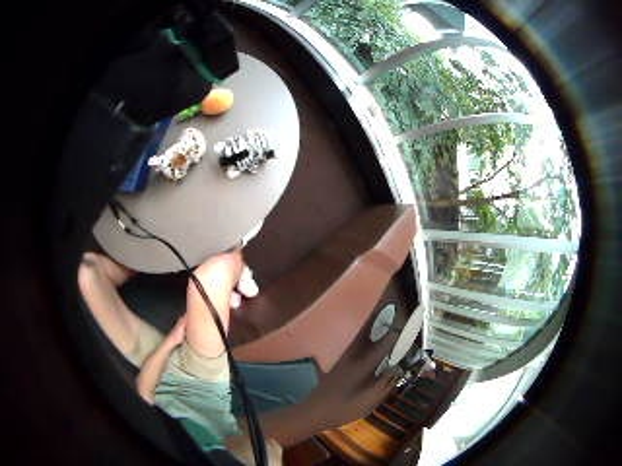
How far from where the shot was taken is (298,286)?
2.435 feet

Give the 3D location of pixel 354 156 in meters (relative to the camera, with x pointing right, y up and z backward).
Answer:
(0.365, 0.641, -1.275)

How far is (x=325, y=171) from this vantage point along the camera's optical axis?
1144 millimetres

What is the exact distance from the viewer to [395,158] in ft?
3.732

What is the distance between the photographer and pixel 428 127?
0.852m

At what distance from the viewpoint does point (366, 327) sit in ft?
5.385

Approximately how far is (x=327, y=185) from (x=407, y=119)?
3.043ft

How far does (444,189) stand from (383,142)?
0.706m

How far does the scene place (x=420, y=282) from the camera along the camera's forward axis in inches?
56.79

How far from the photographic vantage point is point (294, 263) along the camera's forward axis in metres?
0.988

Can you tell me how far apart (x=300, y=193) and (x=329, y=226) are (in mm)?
340

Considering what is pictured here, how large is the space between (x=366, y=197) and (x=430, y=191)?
0.651 meters

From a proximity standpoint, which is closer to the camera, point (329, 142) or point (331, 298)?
point (331, 298)

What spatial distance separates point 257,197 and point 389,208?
99.1 centimetres

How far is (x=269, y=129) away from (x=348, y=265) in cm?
68.7

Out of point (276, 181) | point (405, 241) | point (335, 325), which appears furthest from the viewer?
point (405, 241)

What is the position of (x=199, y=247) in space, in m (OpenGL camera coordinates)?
(-0.336, -0.067, -0.349)

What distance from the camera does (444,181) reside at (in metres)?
1.010

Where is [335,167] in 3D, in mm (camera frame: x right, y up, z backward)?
(166, 482, -1194)

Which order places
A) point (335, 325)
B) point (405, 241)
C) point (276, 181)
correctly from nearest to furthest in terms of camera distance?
point (276, 181) → point (335, 325) → point (405, 241)

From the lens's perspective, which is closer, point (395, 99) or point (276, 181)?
point (276, 181)

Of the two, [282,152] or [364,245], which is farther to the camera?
[364,245]

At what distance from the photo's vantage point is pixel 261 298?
2.521 feet
